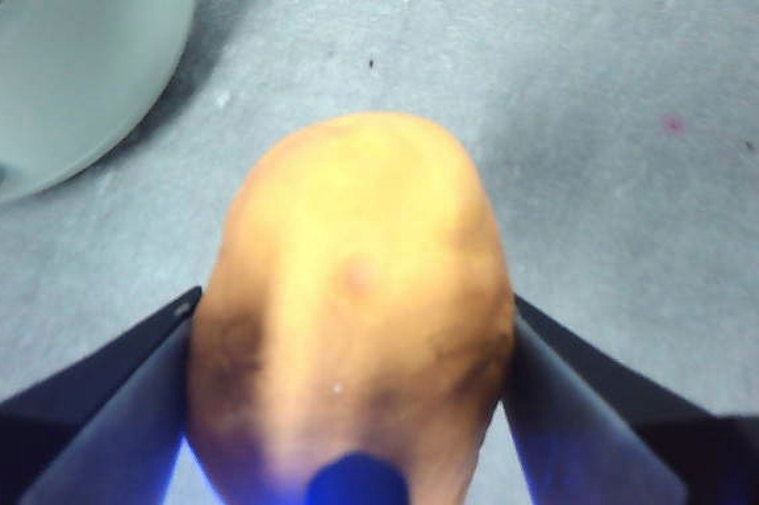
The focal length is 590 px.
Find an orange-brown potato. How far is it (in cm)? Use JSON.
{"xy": [354, 328], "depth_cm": 9.6}
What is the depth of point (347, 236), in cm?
10.1
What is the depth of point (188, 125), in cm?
33.7
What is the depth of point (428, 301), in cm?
9.9
